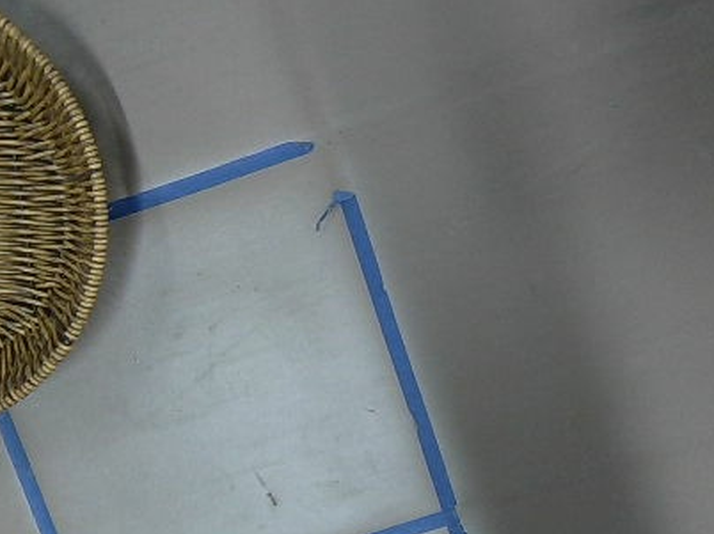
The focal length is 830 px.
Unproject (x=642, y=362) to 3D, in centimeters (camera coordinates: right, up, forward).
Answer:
(16.9, -5.7, 48.1)

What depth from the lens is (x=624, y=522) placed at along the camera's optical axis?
1.621ft

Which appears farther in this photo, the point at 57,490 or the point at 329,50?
the point at 57,490

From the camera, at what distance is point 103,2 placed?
1.538 feet

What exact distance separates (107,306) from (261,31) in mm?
181

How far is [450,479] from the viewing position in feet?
1.62

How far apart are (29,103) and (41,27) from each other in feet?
0.14

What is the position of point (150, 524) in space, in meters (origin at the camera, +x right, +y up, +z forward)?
(-0.127, -0.158, 0.508)

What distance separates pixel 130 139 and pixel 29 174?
60mm

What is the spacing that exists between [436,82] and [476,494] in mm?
244

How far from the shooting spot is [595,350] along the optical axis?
0.48m

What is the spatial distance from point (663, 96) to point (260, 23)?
0.23 metres

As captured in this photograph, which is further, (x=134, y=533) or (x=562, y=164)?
(x=134, y=533)

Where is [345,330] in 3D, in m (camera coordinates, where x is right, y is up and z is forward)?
(-0.007, -0.038, 0.487)

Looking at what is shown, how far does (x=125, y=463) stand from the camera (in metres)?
0.50

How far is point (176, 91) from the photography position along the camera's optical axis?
0.47 metres

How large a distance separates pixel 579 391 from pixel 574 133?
0.494 ft

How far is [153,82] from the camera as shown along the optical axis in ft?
1.55

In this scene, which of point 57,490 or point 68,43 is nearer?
point 68,43

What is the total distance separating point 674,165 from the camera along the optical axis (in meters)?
0.47

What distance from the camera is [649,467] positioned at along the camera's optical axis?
1.605ft
